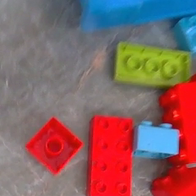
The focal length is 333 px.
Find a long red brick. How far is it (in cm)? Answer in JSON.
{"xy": [109, 155], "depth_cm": 25.6}
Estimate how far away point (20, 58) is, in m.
0.279
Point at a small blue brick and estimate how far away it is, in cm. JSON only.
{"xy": [156, 139], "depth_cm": 25.1}
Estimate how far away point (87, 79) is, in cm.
28.4
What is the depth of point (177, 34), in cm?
29.3
